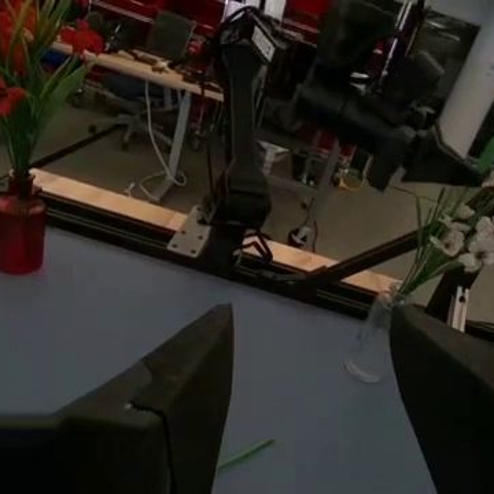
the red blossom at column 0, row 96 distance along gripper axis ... 0.297m.
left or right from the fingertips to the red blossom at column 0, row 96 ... Left.
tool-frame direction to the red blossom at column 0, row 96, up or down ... Up.
